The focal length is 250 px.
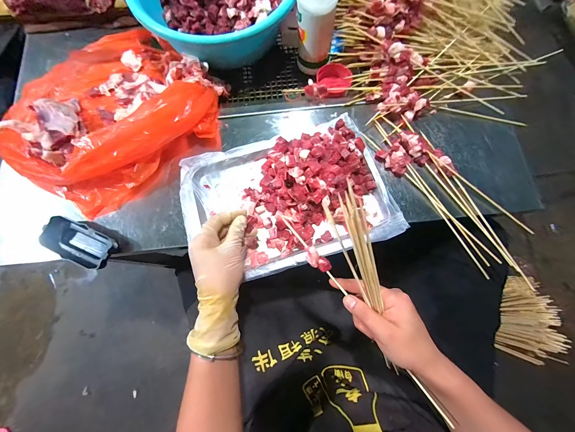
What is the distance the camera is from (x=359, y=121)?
0.443 meters

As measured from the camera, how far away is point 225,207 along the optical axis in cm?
40.5

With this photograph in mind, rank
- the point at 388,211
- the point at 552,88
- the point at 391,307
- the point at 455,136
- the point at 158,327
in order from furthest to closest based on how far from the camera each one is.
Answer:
1. the point at 552,88
2. the point at 158,327
3. the point at 455,136
4. the point at 388,211
5. the point at 391,307

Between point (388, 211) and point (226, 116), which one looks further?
point (226, 116)

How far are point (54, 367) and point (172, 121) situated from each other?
3.375 ft

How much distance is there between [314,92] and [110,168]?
0.357 m

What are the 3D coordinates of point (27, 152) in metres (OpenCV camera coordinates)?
(-0.396, -0.097, 0.374)

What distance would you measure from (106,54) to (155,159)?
0.832 feet

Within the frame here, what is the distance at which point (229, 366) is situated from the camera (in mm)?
290

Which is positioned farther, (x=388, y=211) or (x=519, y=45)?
(x=519, y=45)

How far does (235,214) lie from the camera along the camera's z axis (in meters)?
0.321

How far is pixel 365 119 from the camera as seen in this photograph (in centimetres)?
44.2

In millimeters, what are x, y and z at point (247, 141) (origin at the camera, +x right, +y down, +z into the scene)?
(-72, -132, 439)

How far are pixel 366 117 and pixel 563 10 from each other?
1.432 meters

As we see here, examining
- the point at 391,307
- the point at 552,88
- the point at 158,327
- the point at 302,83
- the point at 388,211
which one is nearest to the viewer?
the point at 391,307

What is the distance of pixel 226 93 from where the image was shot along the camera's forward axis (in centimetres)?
46.3

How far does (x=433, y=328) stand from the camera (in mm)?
483

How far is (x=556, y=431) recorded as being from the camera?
1031 mm

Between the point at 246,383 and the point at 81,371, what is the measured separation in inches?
32.94

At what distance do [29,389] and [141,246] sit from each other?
946 millimetres

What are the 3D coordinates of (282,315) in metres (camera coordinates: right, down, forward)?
(-0.010, 0.201, 0.495)

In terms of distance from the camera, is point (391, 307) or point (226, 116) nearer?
point (391, 307)

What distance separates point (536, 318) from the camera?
0.530 meters
